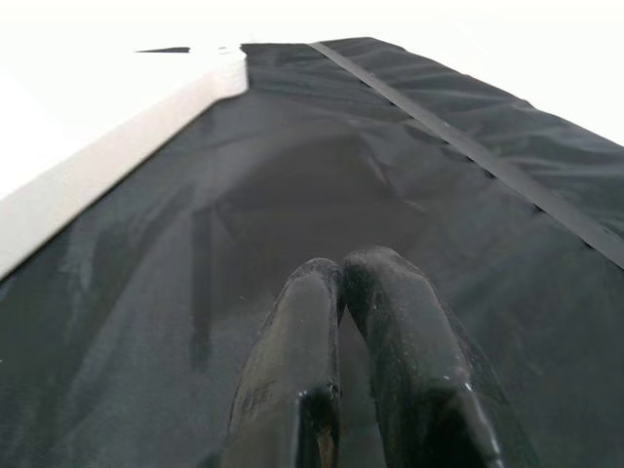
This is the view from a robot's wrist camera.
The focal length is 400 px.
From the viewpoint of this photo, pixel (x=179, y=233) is 181 mm away.
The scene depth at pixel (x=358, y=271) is 96 mm.
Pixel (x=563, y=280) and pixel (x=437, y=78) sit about 255 mm from each other.
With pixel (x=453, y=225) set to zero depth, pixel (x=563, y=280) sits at -29 mm.
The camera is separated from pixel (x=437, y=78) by 351 mm.
